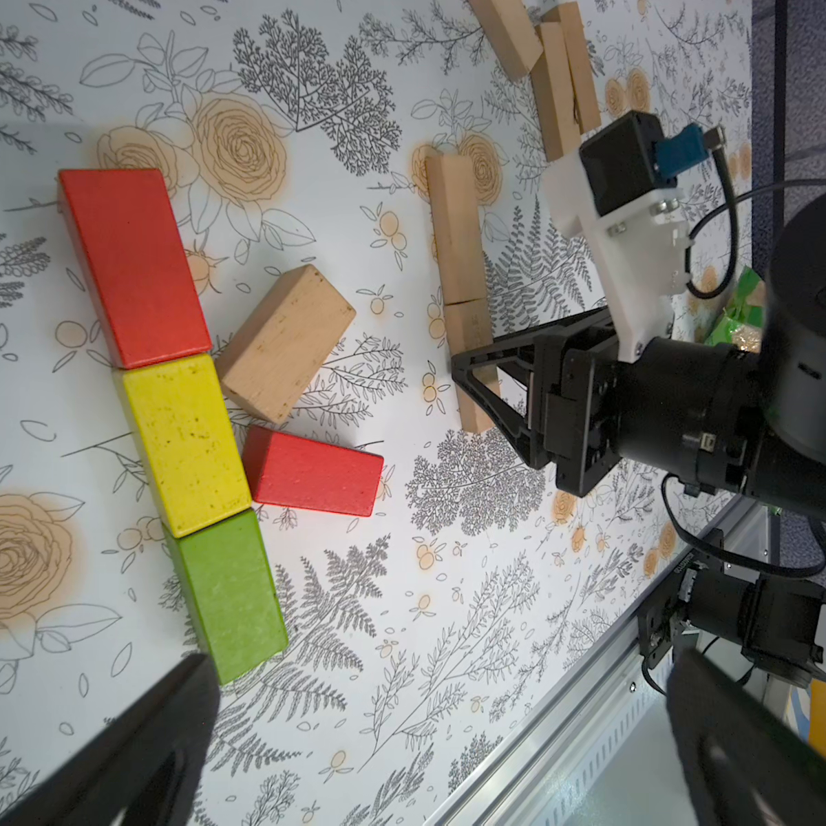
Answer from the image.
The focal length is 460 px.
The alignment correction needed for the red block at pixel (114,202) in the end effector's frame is 10.4 cm to the left and 7.7 cm up.
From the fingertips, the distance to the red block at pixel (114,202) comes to 16.4 cm.
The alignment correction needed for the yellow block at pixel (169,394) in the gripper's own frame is 9.4 cm to the left and 1.9 cm up.
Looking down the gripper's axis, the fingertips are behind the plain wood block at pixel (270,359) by 11.3 cm.
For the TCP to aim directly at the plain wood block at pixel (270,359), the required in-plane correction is 6.6 cm to the left and 2.1 cm up.
